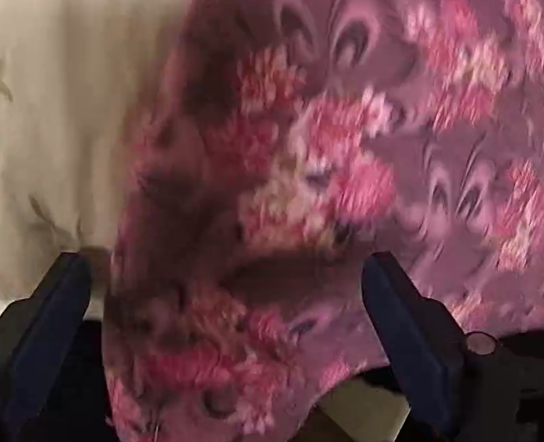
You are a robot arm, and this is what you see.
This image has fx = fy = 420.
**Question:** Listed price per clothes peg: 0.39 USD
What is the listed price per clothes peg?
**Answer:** The listed price per clothes peg is 0.39 USD.

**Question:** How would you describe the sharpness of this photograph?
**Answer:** The photograph is somewhat blurry, with soft detail throughout.

**Question:** How much distance separates the camera from the thin purple floral cloth located at column 384, row 81 in inches?
**Answer:** 5.7

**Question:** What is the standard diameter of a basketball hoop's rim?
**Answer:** The standard inside diameter of a basketball hoop's rim is 18 inches, or approximately 46 centimetres.

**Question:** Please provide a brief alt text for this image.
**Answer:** Dark gripper fingers over flowered fabric

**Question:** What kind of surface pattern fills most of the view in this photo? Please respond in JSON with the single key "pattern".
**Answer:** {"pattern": "floral"}

**Question:** Find the distance between pixel column 427, row 203 and the camera. [inches]
**Answer:** 6.6

**Question:** What depth does the camera see pixel column 223, row 160 at in inches?
**Answer:** 5.0

**Question:** Check which of pixel column 467, row 221 and pixel column 500, row 314 is farther from the camera.
**Answer:** pixel column 500, row 314

